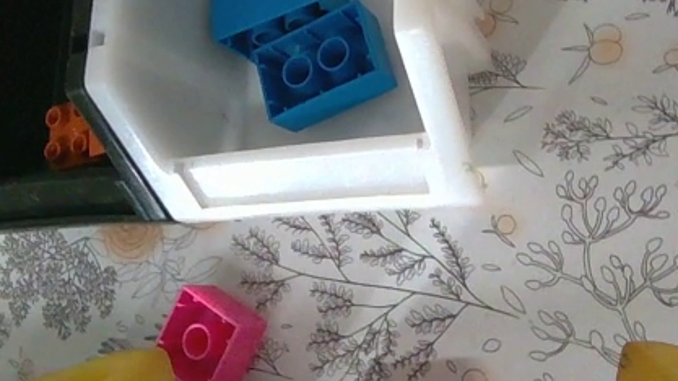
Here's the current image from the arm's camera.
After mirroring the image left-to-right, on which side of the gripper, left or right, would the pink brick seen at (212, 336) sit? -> Right
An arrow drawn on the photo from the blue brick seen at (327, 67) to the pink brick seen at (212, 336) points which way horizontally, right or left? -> Left
